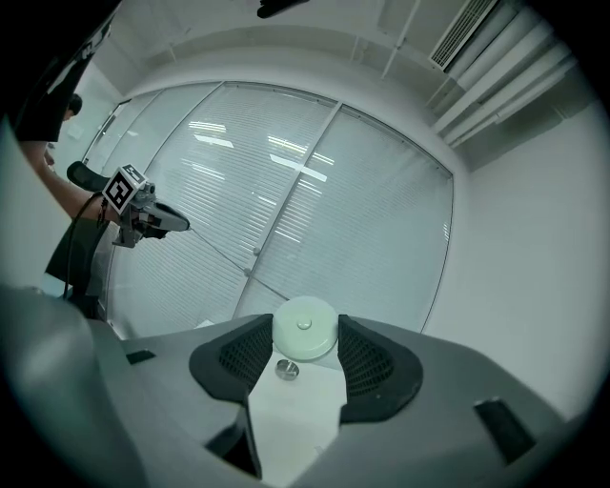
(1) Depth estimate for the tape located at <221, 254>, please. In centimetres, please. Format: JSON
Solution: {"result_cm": 65.3}
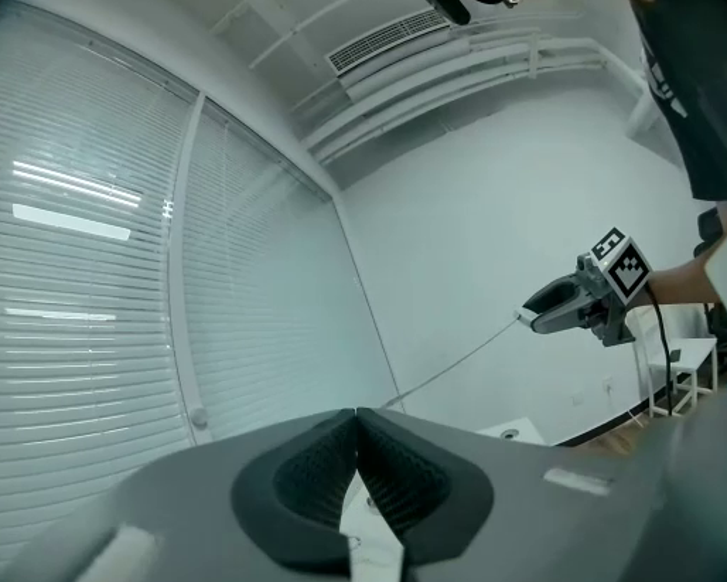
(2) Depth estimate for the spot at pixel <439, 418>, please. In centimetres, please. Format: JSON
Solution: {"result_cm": 120.9}
